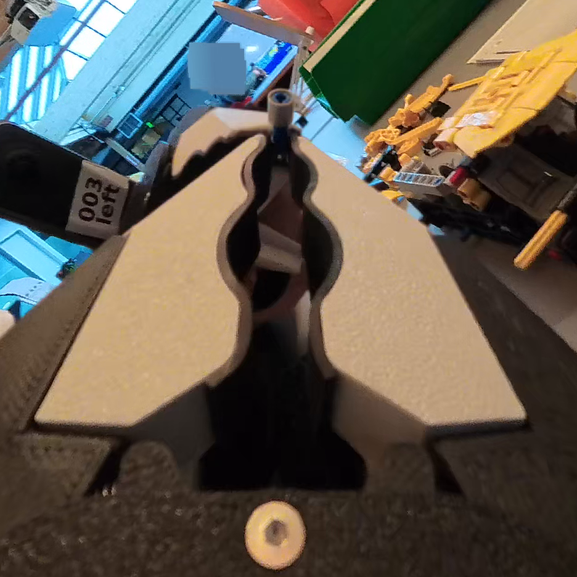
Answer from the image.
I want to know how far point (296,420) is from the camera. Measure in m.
0.275 m

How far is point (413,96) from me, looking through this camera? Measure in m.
0.483 m

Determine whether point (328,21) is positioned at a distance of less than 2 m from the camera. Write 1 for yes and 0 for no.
1

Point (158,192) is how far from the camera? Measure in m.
0.240 m

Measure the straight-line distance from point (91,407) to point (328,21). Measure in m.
1.142 m

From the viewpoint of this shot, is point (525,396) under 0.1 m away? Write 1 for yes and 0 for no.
1

